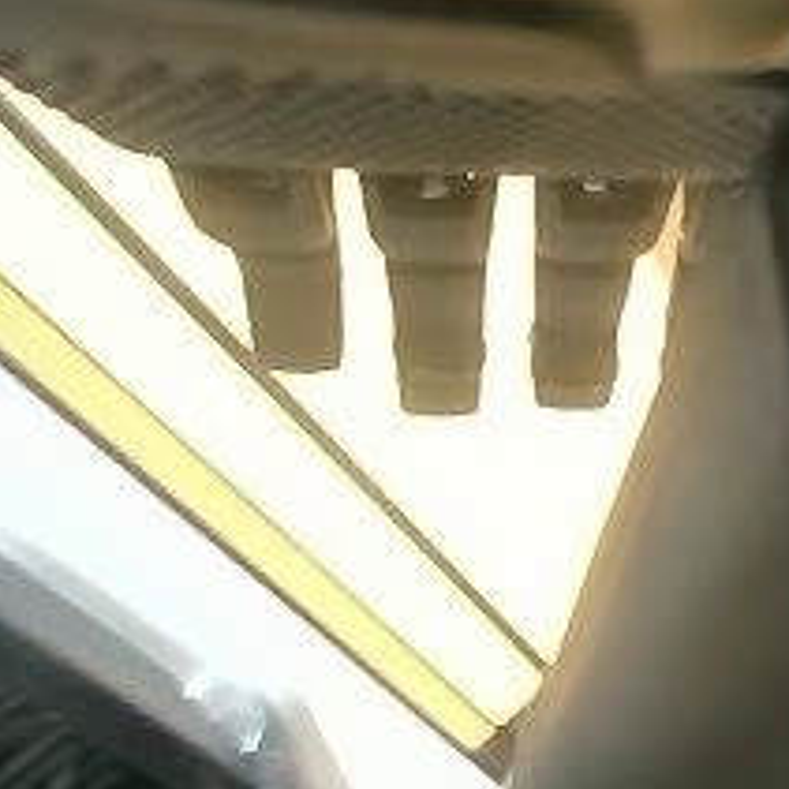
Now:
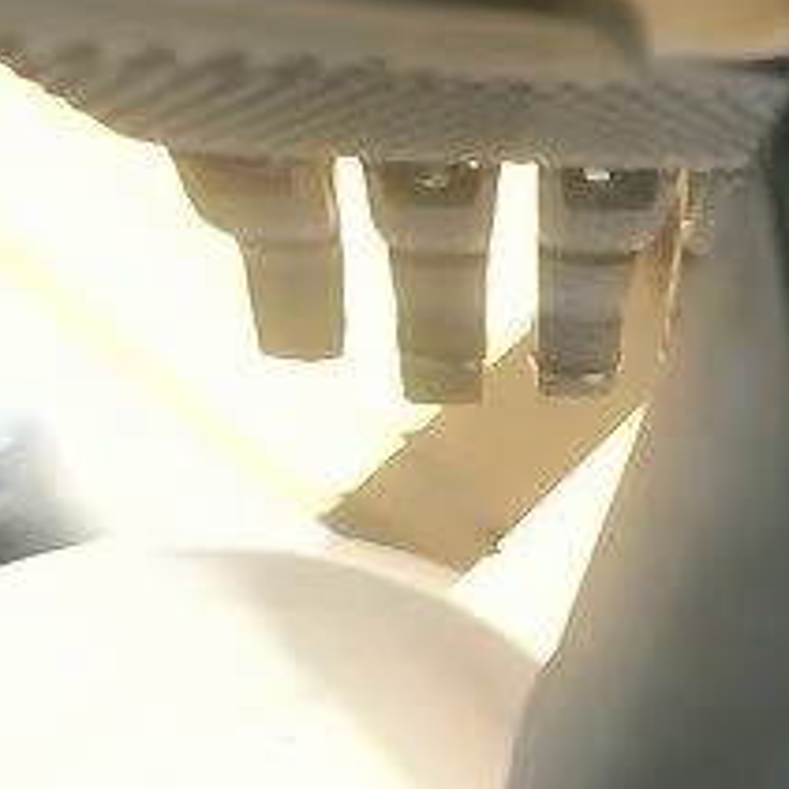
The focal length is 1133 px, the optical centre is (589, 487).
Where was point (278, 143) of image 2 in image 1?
on the gripper
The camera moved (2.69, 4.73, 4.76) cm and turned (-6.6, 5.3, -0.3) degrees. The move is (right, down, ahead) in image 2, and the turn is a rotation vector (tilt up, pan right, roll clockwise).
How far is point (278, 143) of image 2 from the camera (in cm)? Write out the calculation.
Same point in image 1: it moves with the camera, so can't triangulate
Estimated depth ≈ 7.5 cm
